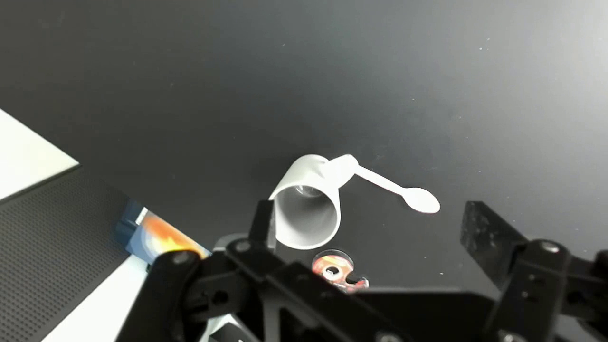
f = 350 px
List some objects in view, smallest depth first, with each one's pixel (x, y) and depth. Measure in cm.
1. white cup: [307, 213]; 47.6 cm
2. white plastic spoon: [421, 200]; 49.6 cm
3. orange fidget spinner: [335, 266]; 53.8 cm
4. black perforated panel: [58, 243]; 84.1 cm
5. blue orange box: [144, 234]; 86.0 cm

